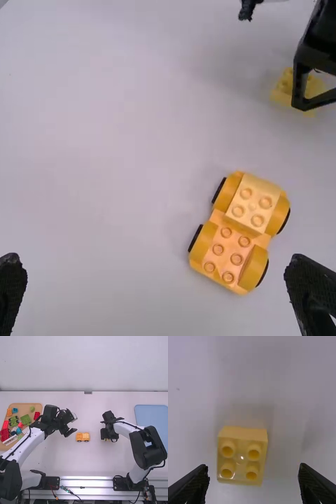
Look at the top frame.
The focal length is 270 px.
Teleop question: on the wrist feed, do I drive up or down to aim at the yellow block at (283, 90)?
Up

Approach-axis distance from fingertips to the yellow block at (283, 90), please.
21.8 centimetres

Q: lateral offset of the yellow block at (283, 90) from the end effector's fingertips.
Right by 13.5 centimetres

